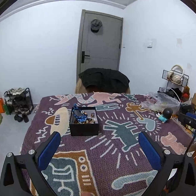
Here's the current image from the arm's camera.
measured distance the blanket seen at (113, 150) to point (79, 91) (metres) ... 0.6
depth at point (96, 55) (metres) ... 1.7
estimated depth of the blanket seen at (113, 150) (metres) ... 0.3
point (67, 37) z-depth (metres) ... 1.4
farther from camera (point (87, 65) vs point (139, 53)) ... point (87, 65)
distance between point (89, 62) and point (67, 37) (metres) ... 0.7
